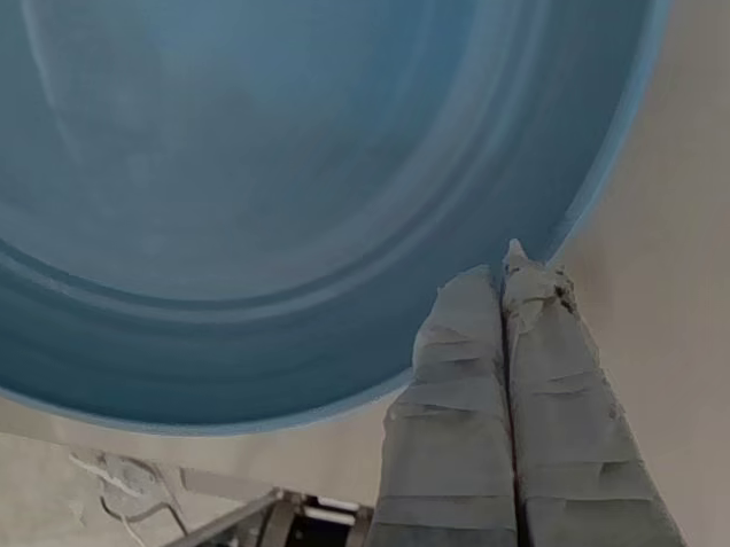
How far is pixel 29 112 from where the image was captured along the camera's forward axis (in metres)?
0.192

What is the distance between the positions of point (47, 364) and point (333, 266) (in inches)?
2.85

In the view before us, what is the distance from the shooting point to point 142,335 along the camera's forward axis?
189mm

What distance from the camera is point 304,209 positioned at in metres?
0.184

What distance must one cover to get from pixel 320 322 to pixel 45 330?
6.9cm

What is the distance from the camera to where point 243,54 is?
0.576 ft

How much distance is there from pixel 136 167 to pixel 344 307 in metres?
0.065

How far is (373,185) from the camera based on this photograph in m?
0.173

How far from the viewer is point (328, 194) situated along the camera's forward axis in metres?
0.180

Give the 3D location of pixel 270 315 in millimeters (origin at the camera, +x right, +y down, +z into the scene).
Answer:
(-23, 11, 186)

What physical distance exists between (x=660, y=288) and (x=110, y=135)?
13.7 cm

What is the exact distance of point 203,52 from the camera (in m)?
0.179

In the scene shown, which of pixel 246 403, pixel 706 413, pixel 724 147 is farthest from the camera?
pixel 246 403

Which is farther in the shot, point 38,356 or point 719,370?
point 38,356

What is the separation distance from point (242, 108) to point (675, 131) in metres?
0.101

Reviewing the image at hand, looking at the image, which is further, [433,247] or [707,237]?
[433,247]

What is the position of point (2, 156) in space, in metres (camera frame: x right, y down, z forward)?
(-0.089, -0.029, 0.193)

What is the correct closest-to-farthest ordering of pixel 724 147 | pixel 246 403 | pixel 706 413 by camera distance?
pixel 724 147
pixel 706 413
pixel 246 403

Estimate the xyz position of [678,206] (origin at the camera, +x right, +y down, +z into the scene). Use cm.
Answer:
(5.8, -1.2, 13.1)

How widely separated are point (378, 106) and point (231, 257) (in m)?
0.055

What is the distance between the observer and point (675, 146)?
12.8 cm

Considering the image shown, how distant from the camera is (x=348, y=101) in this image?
0.171m
